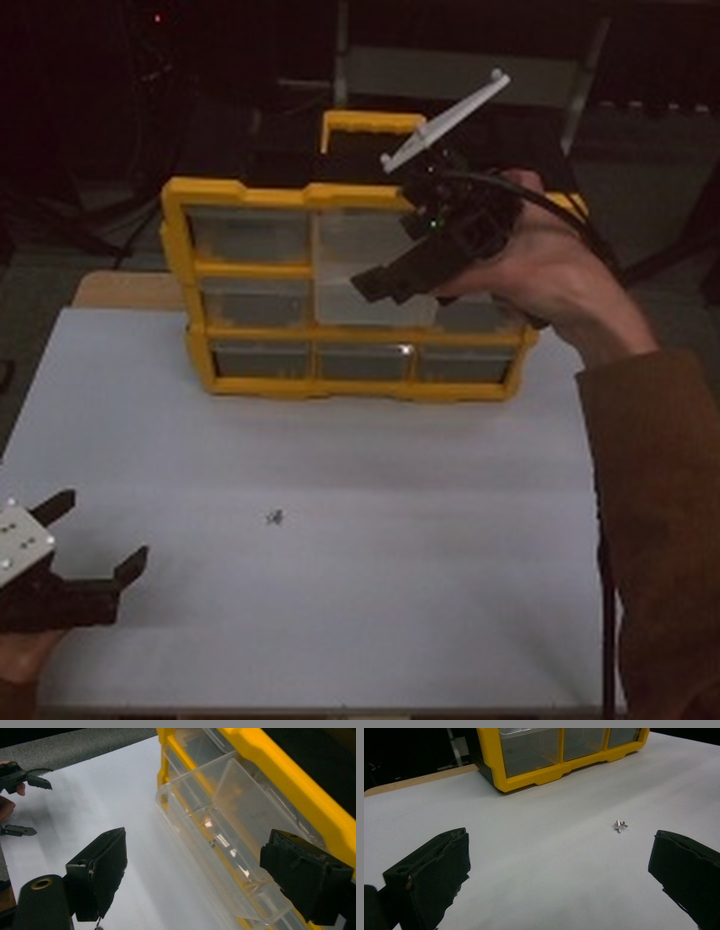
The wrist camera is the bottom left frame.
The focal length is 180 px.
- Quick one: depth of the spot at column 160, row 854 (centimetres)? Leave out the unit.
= 42.0
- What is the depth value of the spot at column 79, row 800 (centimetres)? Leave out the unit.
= 45.5
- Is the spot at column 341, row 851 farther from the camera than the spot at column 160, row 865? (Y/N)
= N
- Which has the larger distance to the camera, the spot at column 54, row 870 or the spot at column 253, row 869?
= spot at column 54, row 870
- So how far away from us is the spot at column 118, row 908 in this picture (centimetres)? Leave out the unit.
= 37.0
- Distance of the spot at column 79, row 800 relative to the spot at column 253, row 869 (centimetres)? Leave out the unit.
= 42.7
